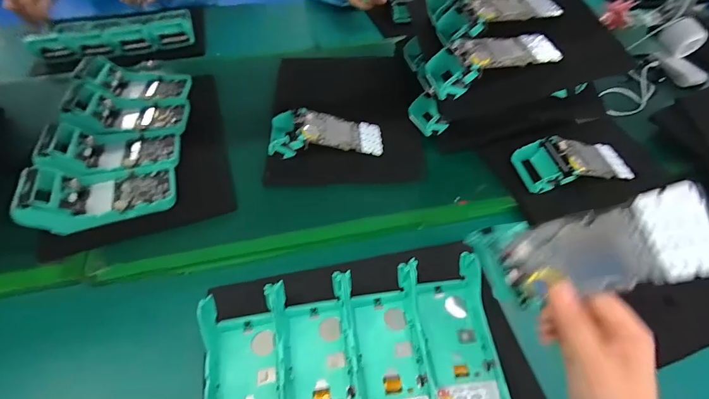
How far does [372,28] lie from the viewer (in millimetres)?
848

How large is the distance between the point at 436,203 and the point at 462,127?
128 mm

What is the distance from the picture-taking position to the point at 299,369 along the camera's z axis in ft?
1.228

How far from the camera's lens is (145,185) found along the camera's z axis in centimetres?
50.1

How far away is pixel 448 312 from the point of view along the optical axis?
417 mm

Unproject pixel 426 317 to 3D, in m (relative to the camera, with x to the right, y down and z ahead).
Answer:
(0.085, 0.139, 0.416)

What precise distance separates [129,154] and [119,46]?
0.342m

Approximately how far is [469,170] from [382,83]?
34.5cm

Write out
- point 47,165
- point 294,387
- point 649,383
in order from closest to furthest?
point 649,383 → point 294,387 → point 47,165

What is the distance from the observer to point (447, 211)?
0.576 meters

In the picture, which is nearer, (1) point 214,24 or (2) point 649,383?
(2) point 649,383

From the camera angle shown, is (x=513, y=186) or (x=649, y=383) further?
(x=513, y=186)

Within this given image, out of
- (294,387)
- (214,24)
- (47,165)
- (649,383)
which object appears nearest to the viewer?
(649,383)

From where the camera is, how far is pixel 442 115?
565mm

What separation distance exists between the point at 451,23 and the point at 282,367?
0.550 metres

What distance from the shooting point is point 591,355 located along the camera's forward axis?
0.277m

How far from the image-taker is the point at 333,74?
2.526 feet

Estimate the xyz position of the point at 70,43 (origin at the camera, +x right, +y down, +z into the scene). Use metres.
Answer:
(-0.574, -0.315, 0.713)

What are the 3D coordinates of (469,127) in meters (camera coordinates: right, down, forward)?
(0.182, -0.115, 0.560)

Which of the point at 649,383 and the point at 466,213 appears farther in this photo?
the point at 466,213

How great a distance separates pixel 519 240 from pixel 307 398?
25.9 centimetres

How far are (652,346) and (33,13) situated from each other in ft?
3.867

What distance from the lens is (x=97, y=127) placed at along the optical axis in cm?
53.7
